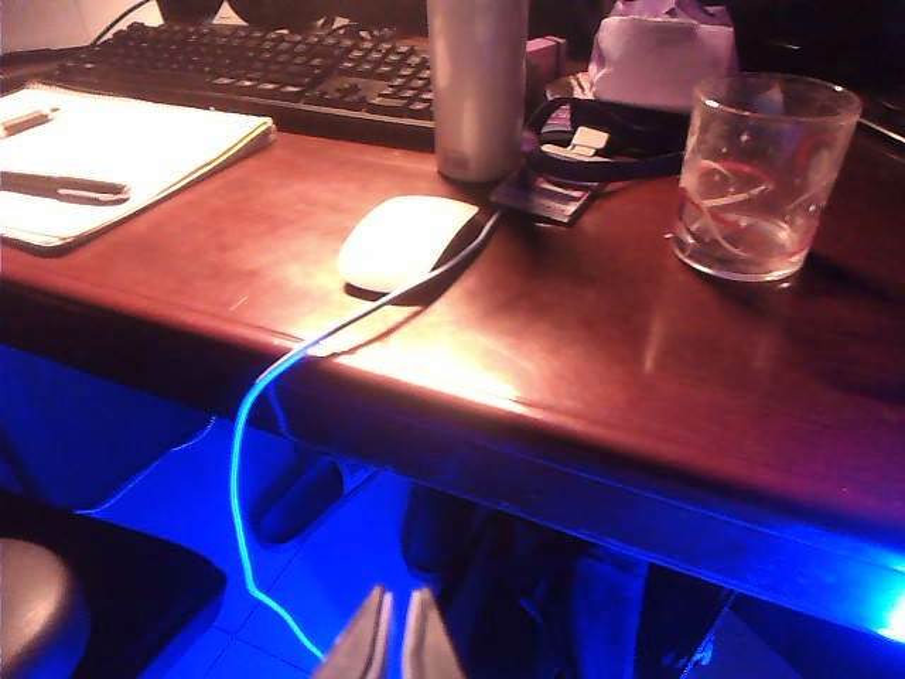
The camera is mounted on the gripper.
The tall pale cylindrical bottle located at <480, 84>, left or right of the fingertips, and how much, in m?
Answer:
Close to 0.016 meters right.
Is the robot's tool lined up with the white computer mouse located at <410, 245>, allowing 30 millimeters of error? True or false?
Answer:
false
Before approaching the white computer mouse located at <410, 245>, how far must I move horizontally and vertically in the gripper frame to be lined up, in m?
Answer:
You'd move 0.025 meters left and 0.051 meters down.
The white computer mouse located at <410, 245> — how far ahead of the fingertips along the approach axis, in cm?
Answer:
Approx. 28.5 centimeters.
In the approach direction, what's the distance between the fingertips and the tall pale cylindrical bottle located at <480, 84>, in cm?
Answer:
39.4 centimeters from the fingertips.
